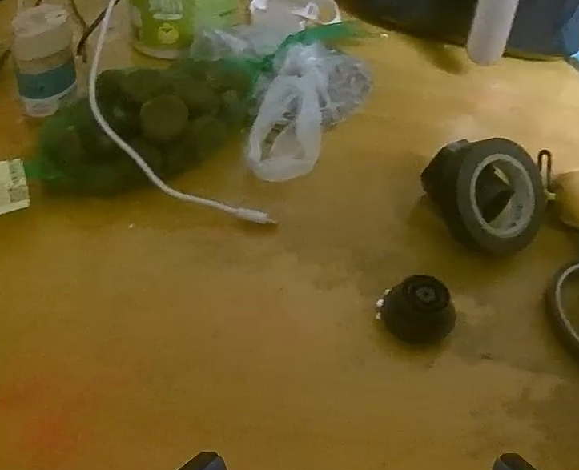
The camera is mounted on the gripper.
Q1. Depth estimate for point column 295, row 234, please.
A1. 36.6cm

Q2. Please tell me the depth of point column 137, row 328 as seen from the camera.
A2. 31.3cm

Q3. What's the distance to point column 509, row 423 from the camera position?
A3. 28.6cm

